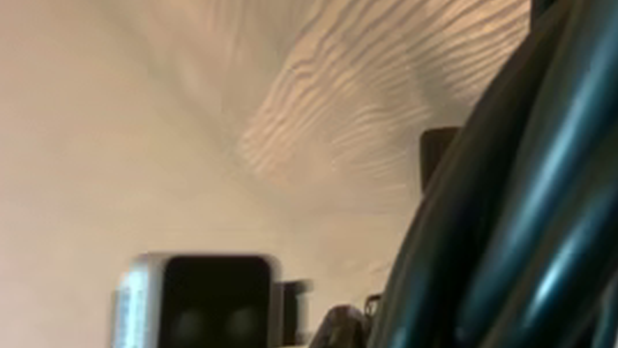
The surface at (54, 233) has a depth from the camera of 0.890 meters.
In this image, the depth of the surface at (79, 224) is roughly 0.894 meters.
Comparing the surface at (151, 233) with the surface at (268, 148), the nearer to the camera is the surface at (268, 148).
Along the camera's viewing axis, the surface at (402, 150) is 0.383 meters out.
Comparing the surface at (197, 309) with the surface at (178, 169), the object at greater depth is the surface at (178, 169).
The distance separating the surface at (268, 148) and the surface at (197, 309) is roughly 0.461 meters.
